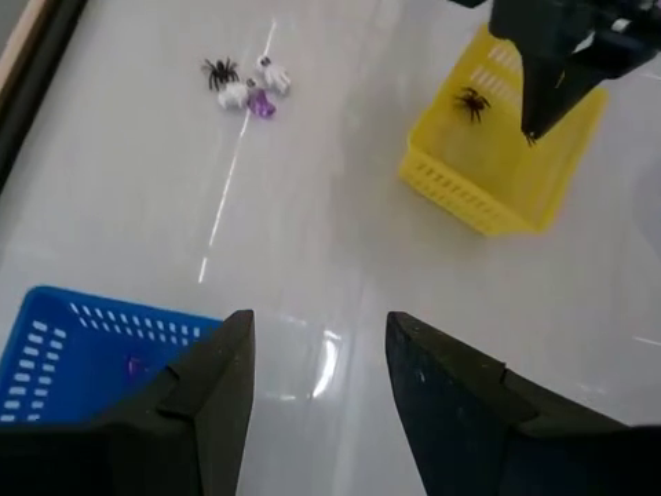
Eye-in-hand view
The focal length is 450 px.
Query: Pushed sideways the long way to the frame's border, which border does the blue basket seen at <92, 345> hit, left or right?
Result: right
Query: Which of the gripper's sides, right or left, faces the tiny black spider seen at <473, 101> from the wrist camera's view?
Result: right
